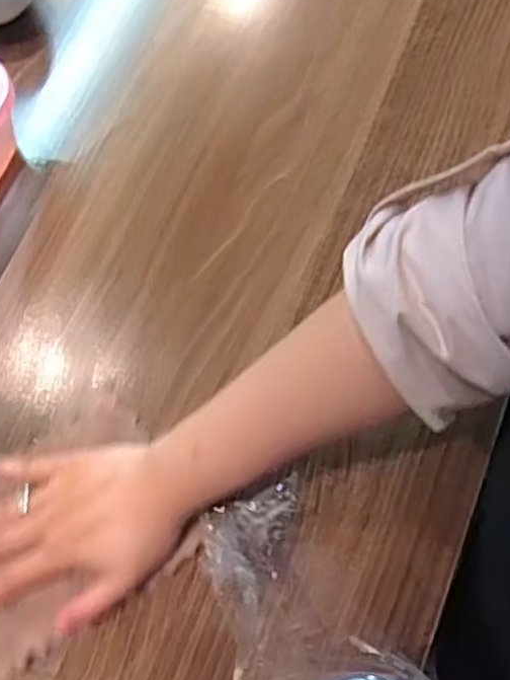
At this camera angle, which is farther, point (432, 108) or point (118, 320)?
point (432, 108)

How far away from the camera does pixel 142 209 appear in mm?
586

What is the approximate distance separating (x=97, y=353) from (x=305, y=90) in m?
0.285

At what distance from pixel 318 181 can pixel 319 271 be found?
78mm

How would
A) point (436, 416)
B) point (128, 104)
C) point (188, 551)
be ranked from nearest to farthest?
1. point (436, 416)
2. point (188, 551)
3. point (128, 104)

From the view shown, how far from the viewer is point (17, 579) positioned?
47.9cm

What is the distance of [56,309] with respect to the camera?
21.65 inches

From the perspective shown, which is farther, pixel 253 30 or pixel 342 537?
pixel 253 30

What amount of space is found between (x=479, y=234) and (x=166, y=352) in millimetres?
287

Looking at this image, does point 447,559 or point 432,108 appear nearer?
point 447,559

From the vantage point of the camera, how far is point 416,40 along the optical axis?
65.7cm

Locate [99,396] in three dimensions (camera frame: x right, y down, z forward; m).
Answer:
(-0.117, 0.043, 0.538)

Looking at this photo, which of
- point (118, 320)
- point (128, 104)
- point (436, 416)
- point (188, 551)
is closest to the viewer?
point (436, 416)

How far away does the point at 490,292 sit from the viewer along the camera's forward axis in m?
0.320

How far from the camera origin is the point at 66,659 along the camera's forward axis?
48.6 cm

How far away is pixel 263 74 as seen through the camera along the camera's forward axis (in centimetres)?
63.3

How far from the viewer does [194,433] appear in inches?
17.59

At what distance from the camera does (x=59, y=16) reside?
63.5 cm

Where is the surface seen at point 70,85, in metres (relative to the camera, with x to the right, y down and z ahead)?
(-0.160, -0.218, 0.628)

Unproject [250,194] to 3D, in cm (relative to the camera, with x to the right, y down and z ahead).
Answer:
(-0.5, -11.8, 59.9)

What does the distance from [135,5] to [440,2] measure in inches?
10.69

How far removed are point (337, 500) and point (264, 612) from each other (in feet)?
0.316

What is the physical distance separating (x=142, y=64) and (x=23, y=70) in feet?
0.330
